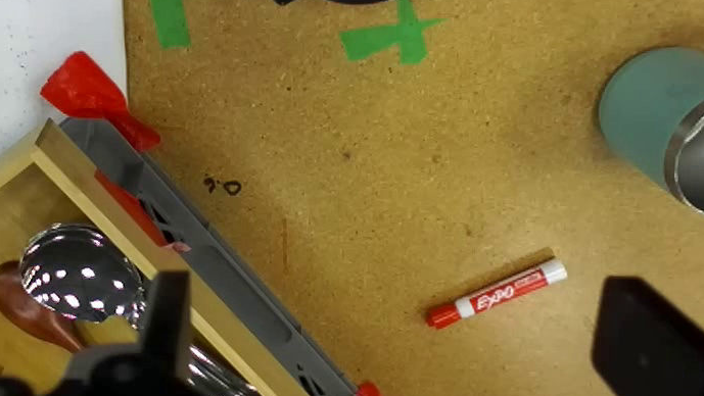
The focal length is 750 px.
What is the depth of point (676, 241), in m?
0.631
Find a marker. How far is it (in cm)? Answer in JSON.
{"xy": [546, 274], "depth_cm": 62.3}
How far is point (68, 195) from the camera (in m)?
0.414
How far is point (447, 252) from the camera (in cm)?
62.7
